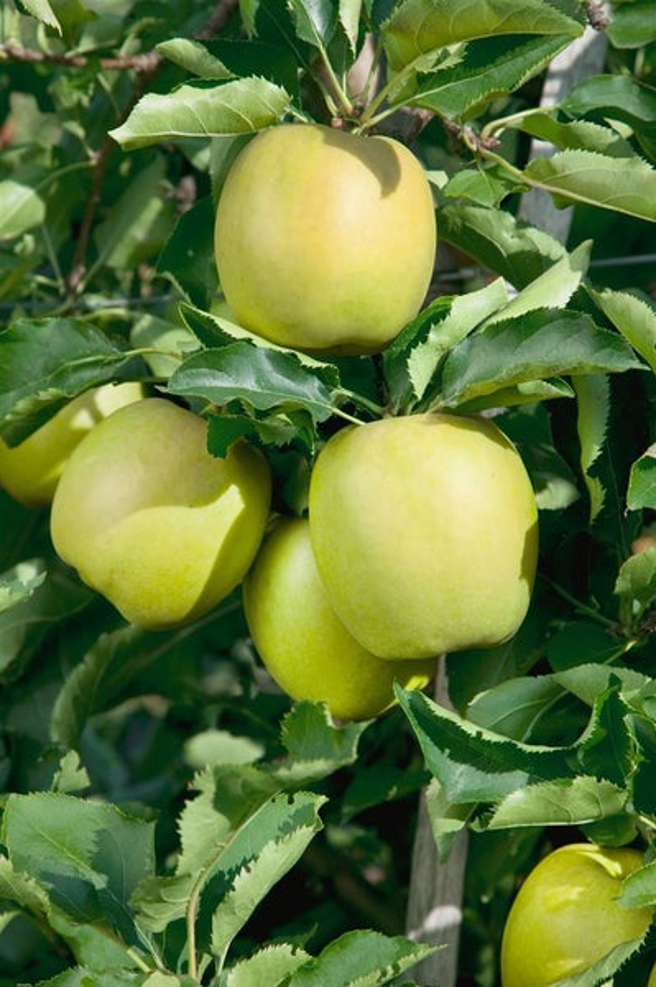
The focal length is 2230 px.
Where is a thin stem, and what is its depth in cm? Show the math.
Pixel: (336, 88)
Edge pixels: (319, 48), (346, 115)
Size in the image = √((346 - 319)² + (115 - 48)²) = 72 px
Actual size ≈ 2.5 cm
Distance from the camera = focal length × actual size / size in the image = 2230 × 2.5 / 72 = 77.4 cm
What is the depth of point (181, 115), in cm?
73.0
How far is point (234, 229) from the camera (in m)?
0.74
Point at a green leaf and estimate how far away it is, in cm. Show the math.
Pixel: (530, 354)
Edge pixels: (443, 372), (619, 338)
Size in the image = √((619 - 443)² + (372 - 338)²) = 179 px
Actual size ≈ 5.8 cm
Distance from the camera = focal length × actual size / size in the image = 2230 × 5.8 / 179 = 72.3 cm
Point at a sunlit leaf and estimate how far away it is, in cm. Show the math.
Pixel: (203, 112)
Edge pixels: (110, 132), (288, 96)
Size in the image = √((288 - 110)² + (132 - 96)²) = 182 px
Actual size ≈ 6.0 cm
Distance from the camera = focal length × actual size / size in the image = 2230 × 6.0 / 182 = 73.5 cm
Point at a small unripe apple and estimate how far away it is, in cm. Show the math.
Pixel: (425, 533)
Edge pixels: (387, 418), (462, 648)
Size in the image = √((462 - 387)² + (648 - 418)²) = 242 px
Actual size ≈ 7.8 cm
Distance from the camera = focal length × actual size / size in the image = 2230 × 7.8 / 242 = 71.9 cm
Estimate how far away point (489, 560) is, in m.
0.72
